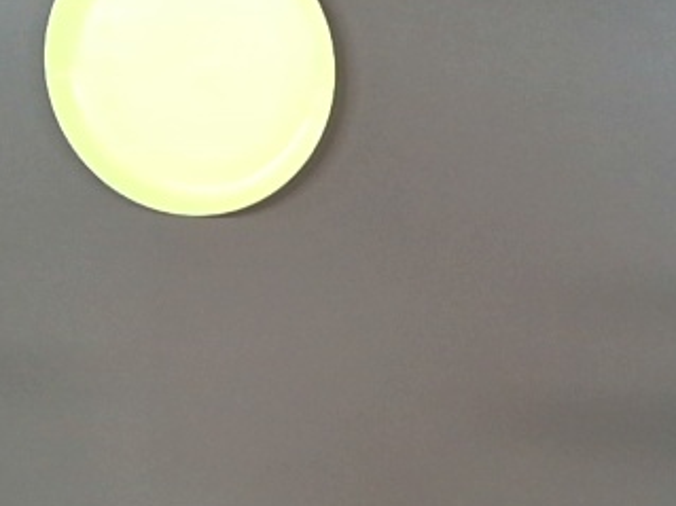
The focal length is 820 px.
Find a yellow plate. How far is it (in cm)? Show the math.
Position in the image: (191, 62)
Opposite edges: (45, 64), (335, 64)
Apparent size = 335 − 45 = 290 px
Actual size ≈ 18.6 cm
Distance from the camera = focal length × actual size ÷ apparent size = 820 × 18.6 ÷ 290 = 52.6 cm
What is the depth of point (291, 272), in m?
0.57
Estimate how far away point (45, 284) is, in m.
0.57
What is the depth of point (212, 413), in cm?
60.0
